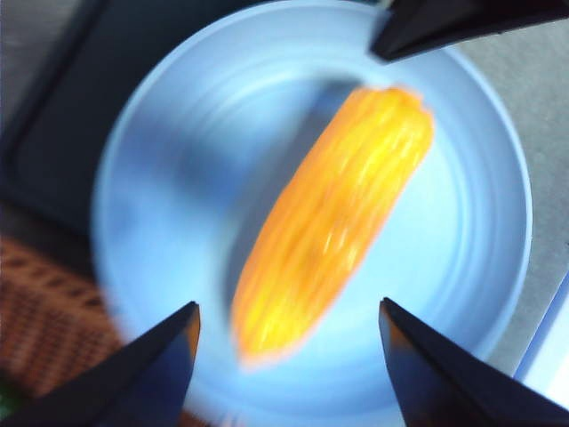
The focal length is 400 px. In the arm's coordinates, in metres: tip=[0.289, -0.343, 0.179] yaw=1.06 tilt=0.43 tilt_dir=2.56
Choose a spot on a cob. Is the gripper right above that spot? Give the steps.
Cob: pixel (334, 222)
Spot straight below the gripper: (288, 285)
Offset right in the image ≈ 0.023 m
Offset up in the image ≈ 0.031 m
Image right, in the arm's axes = (cos(yaw), sin(yaw)) = (cos(1.06), sin(1.06)) = (0.489, 0.872)
Image up, in the arm's axes = (-sin(yaw), cos(yaw)) = (-0.872, 0.489)
Move = offset right × image right + offset up × image up = 0.023 × (0.489, 0.872) + 0.031 × (-0.872, 0.489) = (-0.016, 0.035) m
New position = tip + move = (0.289, -0.343) + (-0.016, 0.035) = (0.273, -0.308) m
Distance to move = √((-0.016)² + 0.035²) = 0.038 m
Lined up (within 0.02 m)? 0.038 ≥ 0.02, so no
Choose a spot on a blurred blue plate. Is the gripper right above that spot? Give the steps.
Blurred blue plate: pixel (177, 177)
Spot straight below the gripper: (288, 285)
Offset right in the image ≈ -0.061 m
Offset up in the image ≈ 0.058 m
Image right, in the arm's axes = (cos(yaw), sin(yaw)) = (cos(1.06), sin(1.06)) = (0.489, 0.872)
Image up, in the arm's axes = (-sin(yaw), cos(yaw)) = (-0.872, 0.489)
Move = offset right × image right + offset up × image up = -0.061 × (0.489, 0.872) + 0.058 × (-0.872, 0.489) = (-0.080, -0.025) m
New position = tip + move = (0.289, -0.343) + (-0.080, -0.025) = (0.209, -0.368) m
Distance to move = √((-0.080)² + (-0.025)²) = 0.084 m
Lined up (within 0.02 m)? 0.084 ≥ 0.02, so no
